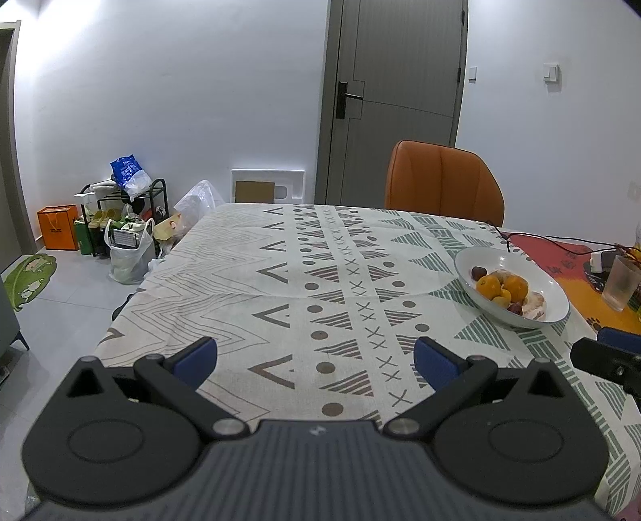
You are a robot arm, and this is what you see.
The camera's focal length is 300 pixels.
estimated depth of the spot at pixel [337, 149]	1.74 m
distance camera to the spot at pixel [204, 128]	1.61 m
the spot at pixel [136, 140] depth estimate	1.59 m
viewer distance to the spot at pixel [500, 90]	1.18 m
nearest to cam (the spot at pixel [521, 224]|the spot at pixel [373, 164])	the spot at pixel [521, 224]
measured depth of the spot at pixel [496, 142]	1.30 m
